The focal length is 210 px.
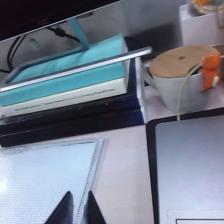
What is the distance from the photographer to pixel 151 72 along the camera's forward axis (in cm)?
34.0

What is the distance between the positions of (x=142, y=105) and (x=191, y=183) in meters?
0.158

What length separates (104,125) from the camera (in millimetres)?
371

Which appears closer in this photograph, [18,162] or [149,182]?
[149,182]

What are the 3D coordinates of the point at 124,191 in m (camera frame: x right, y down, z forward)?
(0.016, 0.097, 0.261)

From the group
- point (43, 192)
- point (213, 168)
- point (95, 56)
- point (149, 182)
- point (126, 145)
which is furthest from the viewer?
point (95, 56)

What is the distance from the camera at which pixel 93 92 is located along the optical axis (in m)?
0.375

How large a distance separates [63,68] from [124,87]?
0.139 meters

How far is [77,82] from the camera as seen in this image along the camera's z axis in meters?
0.380

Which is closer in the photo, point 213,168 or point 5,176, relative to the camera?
point 213,168

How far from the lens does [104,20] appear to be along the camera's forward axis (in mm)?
518

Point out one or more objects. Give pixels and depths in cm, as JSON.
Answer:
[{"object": "wooden lid", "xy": [177, 65], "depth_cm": 32.5}, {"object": "file bag", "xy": [19, 182], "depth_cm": 32.2}, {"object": "grey laptop", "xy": [201, 163], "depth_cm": 23.7}]

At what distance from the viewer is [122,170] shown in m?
0.289

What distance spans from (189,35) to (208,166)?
238 mm

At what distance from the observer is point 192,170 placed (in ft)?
0.764

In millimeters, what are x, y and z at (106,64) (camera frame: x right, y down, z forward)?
(-9, -82, 365)

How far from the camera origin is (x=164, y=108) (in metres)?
0.375

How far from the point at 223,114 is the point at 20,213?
0.302 meters
